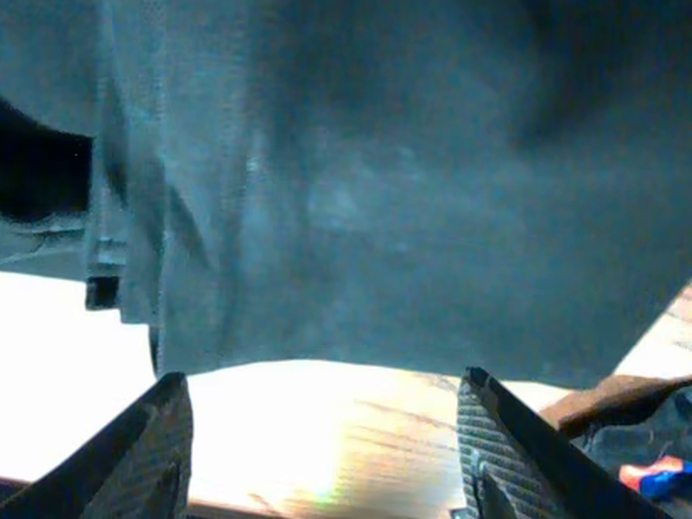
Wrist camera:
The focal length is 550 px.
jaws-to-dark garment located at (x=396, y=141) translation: Right: 2.0 cm; up: 2.7 cm; forward: 7.6 cm
